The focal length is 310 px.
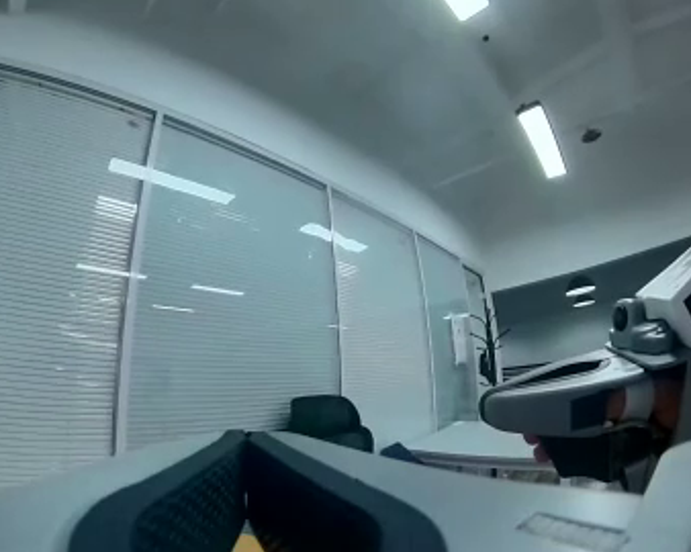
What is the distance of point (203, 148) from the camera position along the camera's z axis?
50.60 inches

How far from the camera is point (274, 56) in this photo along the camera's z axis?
190.1cm

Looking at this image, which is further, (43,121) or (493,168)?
(493,168)

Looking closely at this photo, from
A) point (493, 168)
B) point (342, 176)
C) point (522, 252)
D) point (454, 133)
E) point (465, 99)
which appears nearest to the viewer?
point (342, 176)

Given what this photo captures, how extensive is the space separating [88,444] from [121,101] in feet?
4.53

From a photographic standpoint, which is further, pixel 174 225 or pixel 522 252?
pixel 522 252

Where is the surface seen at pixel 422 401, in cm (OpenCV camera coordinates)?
(59.2, 90.4, 225.0)

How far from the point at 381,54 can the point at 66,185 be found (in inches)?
95.85

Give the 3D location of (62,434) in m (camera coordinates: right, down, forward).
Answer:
(-0.812, 0.500, 0.597)

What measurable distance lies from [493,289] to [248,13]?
4154 millimetres

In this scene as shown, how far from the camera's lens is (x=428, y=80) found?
2.55 metres

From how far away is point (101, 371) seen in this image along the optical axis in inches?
29.33

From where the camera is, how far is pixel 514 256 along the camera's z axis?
4184 millimetres

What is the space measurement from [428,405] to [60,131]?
2.76 meters

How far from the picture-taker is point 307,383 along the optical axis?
1.44 metres

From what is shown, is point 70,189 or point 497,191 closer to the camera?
point 70,189

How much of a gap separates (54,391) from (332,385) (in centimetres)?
126.0

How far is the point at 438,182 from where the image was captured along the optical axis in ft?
11.33

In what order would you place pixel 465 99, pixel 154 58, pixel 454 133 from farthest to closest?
1. pixel 454 133
2. pixel 465 99
3. pixel 154 58

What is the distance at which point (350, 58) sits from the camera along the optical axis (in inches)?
86.66

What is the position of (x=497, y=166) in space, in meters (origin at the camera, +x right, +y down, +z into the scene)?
(1.837, -1.254, 3.615)

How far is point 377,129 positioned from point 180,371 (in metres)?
2.66

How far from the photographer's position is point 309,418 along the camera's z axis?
1265 millimetres
